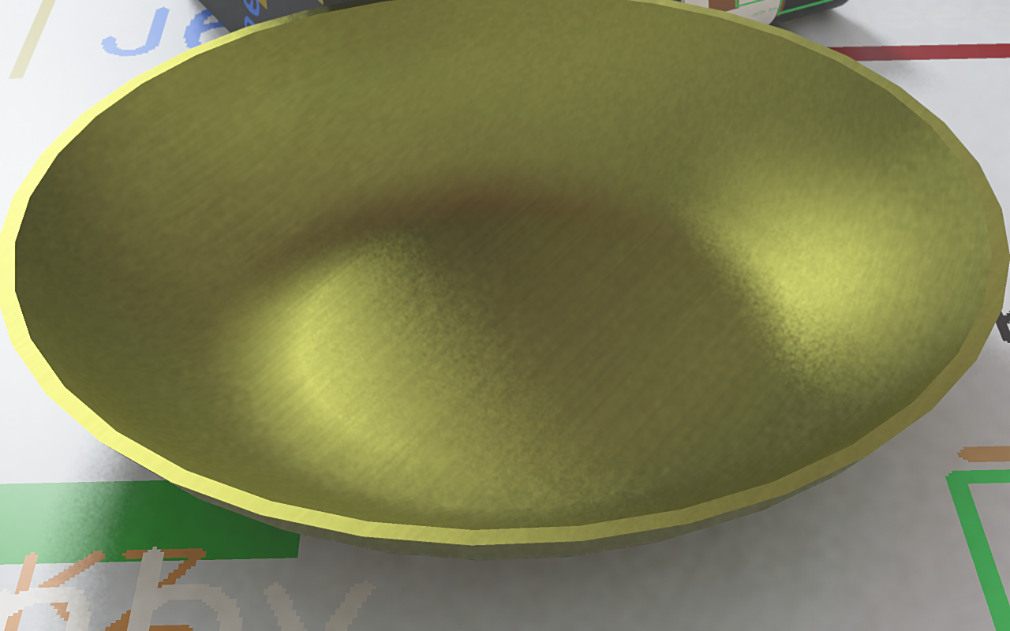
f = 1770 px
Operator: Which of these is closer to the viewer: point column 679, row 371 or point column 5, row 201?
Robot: point column 679, row 371
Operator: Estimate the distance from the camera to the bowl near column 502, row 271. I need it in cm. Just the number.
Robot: 34.2
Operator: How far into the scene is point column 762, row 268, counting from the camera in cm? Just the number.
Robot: 33.7
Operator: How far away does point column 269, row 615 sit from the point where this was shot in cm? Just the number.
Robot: 27.4
